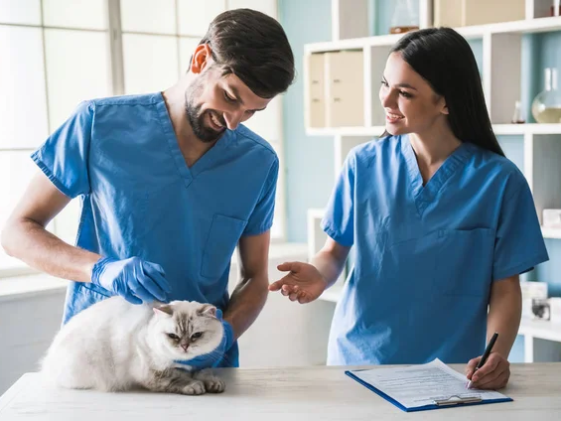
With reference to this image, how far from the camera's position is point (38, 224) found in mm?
1609

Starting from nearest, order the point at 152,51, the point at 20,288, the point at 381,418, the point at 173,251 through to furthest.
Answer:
1. the point at 381,418
2. the point at 173,251
3. the point at 20,288
4. the point at 152,51

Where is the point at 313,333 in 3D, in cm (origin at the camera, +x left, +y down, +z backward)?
(-18, 69, -406)

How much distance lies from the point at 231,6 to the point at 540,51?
1.81 m

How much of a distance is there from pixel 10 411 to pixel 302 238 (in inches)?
120

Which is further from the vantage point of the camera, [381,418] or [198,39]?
[198,39]

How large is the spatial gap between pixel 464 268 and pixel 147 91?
2438 mm

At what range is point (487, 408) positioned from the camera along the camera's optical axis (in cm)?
139

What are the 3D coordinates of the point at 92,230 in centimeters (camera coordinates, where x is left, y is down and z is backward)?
(44, 5, -170)

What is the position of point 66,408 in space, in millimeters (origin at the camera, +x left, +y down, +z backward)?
(415, 383, -1395)

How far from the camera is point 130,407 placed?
140 cm

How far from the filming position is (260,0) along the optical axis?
4.24m

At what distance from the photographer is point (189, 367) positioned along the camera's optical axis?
153 centimetres

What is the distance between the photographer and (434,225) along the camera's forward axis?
1.81 m

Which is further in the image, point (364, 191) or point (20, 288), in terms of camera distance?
point (20, 288)

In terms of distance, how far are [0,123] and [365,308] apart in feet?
7.68

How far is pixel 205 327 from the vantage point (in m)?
1.49

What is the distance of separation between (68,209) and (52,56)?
0.76m

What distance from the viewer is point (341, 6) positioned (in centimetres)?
353

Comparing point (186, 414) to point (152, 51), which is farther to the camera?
point (152, 51)

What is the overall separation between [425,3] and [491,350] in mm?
1965

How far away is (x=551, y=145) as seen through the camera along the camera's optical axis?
2.96 meters

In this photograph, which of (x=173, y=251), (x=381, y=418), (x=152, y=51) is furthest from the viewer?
(x=152, y=51)
